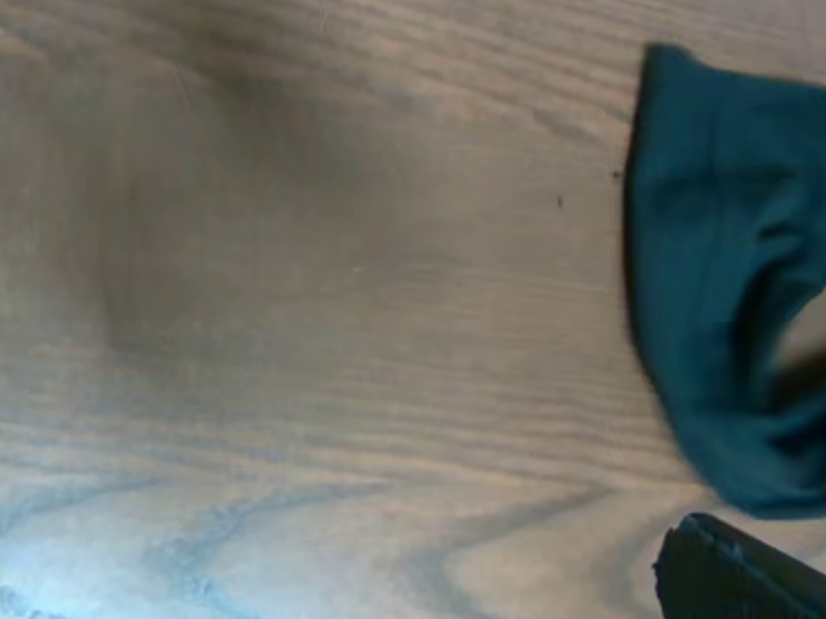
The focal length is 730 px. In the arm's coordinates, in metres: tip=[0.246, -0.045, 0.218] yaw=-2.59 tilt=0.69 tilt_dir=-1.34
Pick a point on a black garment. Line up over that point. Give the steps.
Black garment: at (815, 453)
Going straight down, the gripper lands at: (184, 470)
Gap right in the picture ≈ 0.321 m
Gap up in the picture ≈ 0.008 m
Picture right, in the arm's axes = (cos(yaw), sin(yaw)) = (cos(-2.59), sin(-2.59)) = (-0.852, -0.524)
Picture up, in the arm's axes = (-sin(yaw), cos(yaw)) = (0.524, -0.852)
Move = gap right * picture right + gap up * picture up = 0.321 * (-0.852, -0.524) + 0.008 * (0.524, -0.852) = (-0.269, -0.175) m
Goal = tip + move = (0.246, -0.045) + (-0.269, -0.175) = (-0.023, -0.220) m
Length of the move = sqrt((-0.269)^2 + (-0.175)^2) = 0.321 m
Lined up already (within 0.02 m)? 0.321 >= 0.02, so no
